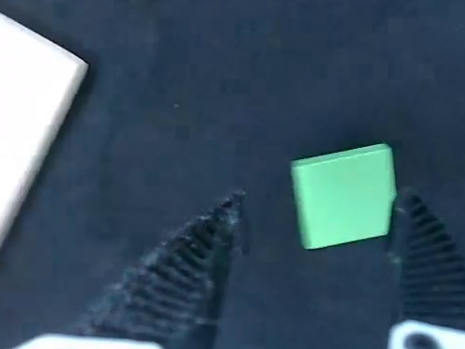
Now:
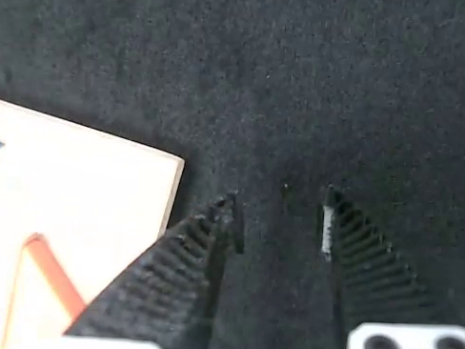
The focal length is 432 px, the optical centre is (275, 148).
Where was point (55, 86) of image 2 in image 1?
out of view
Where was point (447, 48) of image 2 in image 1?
[333, 19]
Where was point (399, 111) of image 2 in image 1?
[282, 63]
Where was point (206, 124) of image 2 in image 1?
[108, 32]
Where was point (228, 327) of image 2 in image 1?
[97, 214]
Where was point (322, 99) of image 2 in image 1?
[218, 36]
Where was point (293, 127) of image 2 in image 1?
[188, 54]
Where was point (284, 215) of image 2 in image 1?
[165, 129]
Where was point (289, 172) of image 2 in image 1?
[176, 93]
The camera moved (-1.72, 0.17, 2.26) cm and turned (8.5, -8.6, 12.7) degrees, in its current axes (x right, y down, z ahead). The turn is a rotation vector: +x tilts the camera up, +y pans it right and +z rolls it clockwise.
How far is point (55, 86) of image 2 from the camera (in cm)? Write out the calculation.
Match in image 1: out of view, so can't triangulate
Depth by eye ≈ 13.8 cm
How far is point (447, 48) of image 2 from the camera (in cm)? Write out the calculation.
Match in image 1: (333, 19)
Lens distortion: small
Without the rotation = (333, 19) rotated by (-8.5, 8.6, -12.7) degrees = (374, 67)
Disparity in x = 374 − 447 = -73 px
Pixels from centre = 374 − 275 = 99 px
Depth = (focal length × move right − pixels from centre × move ahead) ÷ disparity = (432 × (-1.72) − 99 × 2.26) ÷ (-73) = (-743.04 − 223.74) ÷ (-73) = -966.78 ÷ (-73) = 13.2 cm
